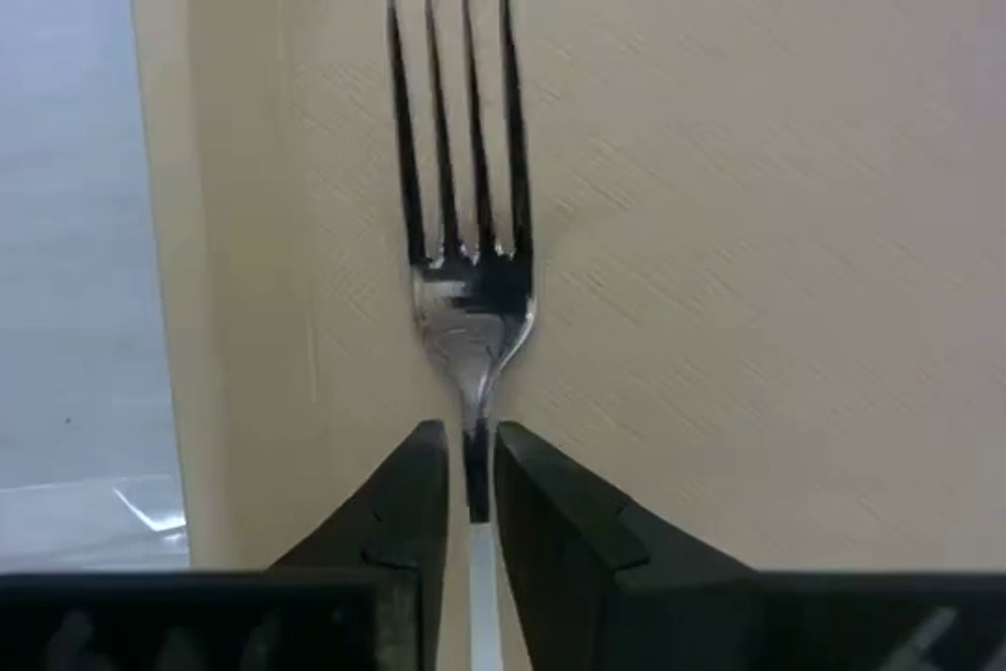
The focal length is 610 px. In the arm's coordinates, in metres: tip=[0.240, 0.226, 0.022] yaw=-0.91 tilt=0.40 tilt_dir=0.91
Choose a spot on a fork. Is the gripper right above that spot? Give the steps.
Fork: at (474, 282)
Where the gripper would land: (473, 427)
Gap right in the picture ~ 0.001 m
Gap up in the picture ~ 0.034 m
Picture right, in the arm's axes = (cos(yaw), sin(yaw)) = (cos(-0.91), sin(-0.91)) = (0.614, -0.790)
Picture up, in the arm's axes = (-sin(yaw), cos(yaw)) = (0.790, 0.614)
Move = gap right * picture right + gap up * picture up = 0.001 * (0.614, -0.790) + 0.034 * (0.790, 0.614) = (0.027, 0.020) m
New position = tip + move = (0.240, 0.226) + (0.027, 0.020) = (0.267, 0.246) m
Length of the move = sqrt(0.027**2 + 0.020**2) = 0.034 m
Lined up (within 0.02 m)? 0.034 >= 0.02, so no
